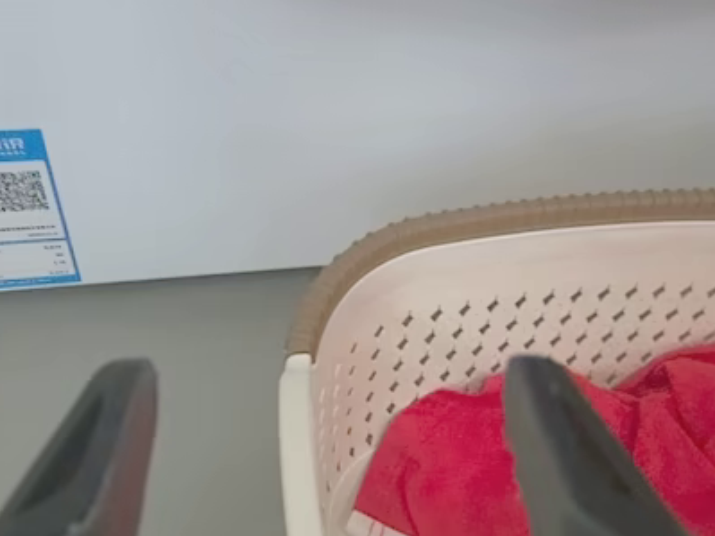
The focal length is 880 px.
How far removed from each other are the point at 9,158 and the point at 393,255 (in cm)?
17.9

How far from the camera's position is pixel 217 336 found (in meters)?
0.48

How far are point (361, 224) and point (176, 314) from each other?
0.12 metres

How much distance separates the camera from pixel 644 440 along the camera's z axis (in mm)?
394

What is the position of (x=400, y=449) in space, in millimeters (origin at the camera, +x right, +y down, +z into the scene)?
(22, 90, 431)

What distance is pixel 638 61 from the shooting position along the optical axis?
390 mm

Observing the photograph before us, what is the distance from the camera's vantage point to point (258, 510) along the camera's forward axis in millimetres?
427

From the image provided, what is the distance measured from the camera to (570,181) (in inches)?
17.80

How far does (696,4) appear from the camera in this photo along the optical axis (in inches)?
14.39

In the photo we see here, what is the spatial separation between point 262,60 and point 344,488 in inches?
7.98

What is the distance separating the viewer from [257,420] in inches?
17.88

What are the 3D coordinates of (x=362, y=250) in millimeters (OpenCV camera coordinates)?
(3, -7, 361)

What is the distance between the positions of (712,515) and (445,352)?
0.445 ft

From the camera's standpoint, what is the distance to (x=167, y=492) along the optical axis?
0.43 meters

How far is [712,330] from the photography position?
41.5cm

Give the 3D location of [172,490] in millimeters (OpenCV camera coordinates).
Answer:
(-91, 111, 430)

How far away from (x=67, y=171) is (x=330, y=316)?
0.15 meters

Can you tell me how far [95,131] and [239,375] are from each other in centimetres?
15.1
